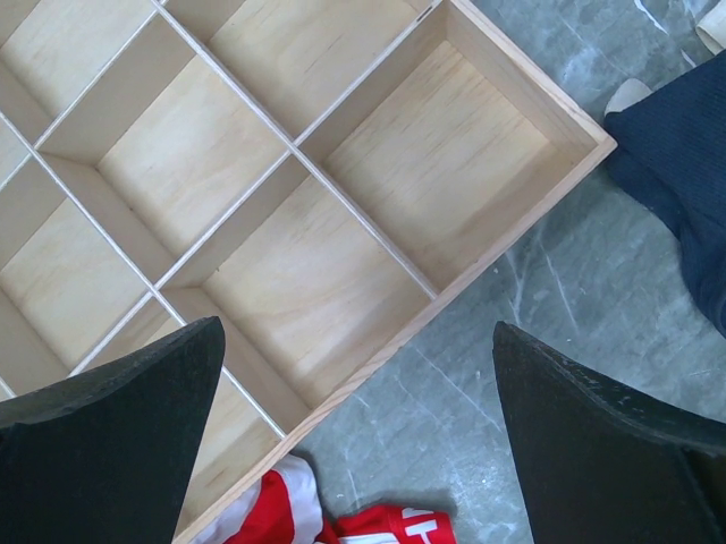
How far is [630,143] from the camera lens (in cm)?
23.5

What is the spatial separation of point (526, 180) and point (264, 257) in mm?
164

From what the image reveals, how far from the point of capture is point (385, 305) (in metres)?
0.294

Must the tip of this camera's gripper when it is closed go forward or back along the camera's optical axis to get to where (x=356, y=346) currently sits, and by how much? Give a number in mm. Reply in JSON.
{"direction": "forward", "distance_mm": 148}

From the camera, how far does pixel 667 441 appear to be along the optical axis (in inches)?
2.46

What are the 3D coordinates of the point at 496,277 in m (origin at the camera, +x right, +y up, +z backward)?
(0.078, -0.003, -0.286)

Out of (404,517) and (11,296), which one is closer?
(404,517)

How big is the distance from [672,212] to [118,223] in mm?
312

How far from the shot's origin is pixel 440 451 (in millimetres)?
292

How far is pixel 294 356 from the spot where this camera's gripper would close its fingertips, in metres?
0.164

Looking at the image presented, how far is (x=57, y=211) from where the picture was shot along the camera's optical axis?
33.3cm

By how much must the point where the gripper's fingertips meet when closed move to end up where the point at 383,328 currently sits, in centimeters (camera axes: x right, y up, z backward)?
(1.5, -1.5, -14.5)

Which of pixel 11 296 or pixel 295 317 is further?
pixel 11 296

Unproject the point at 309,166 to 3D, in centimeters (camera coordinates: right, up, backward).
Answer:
(-2.8, 5.5, -25.4)

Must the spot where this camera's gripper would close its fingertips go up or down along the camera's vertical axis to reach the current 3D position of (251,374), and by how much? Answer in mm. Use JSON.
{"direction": "down", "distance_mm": 40}

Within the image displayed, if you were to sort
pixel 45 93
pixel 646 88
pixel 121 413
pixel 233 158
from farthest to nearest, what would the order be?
pixel 45 93
pixel 233 158
pixel 646 88
pixel 121 413

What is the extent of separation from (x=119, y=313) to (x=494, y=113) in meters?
0.268

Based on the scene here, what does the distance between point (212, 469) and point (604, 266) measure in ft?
0.890

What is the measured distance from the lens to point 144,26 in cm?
26.9

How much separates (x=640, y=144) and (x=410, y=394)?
0.184 metres

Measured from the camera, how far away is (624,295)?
27.3cm

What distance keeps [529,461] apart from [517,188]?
196mm

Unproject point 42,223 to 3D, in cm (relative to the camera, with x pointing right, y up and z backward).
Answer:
(-21.7, 3.3, -33.5)

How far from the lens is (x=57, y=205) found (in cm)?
33.0

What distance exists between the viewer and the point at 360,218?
25.0 centimetres

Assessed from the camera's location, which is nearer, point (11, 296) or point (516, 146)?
point (516, 146)

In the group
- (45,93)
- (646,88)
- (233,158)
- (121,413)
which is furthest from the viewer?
(45,93)
